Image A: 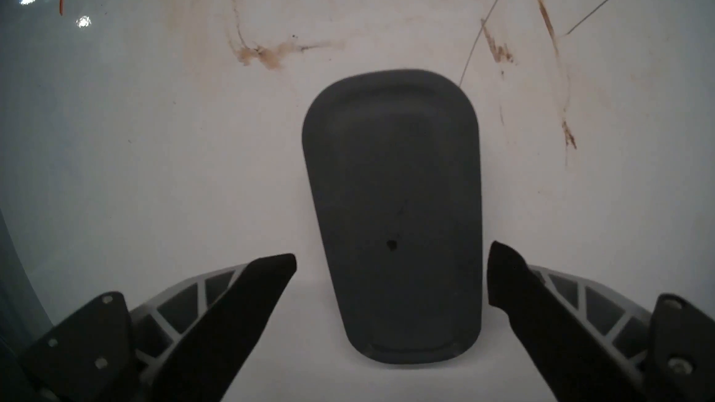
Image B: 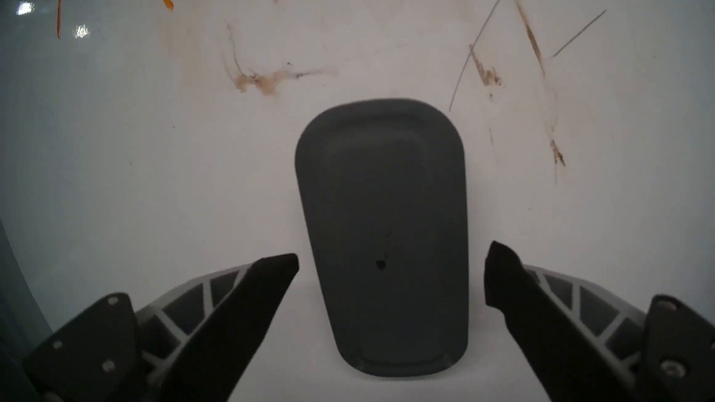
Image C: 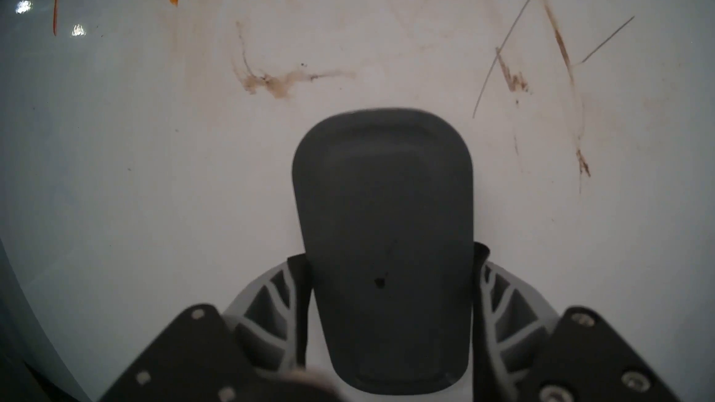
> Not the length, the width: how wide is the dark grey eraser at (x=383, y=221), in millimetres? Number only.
58
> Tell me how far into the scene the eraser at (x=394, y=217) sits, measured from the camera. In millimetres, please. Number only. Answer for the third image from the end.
104
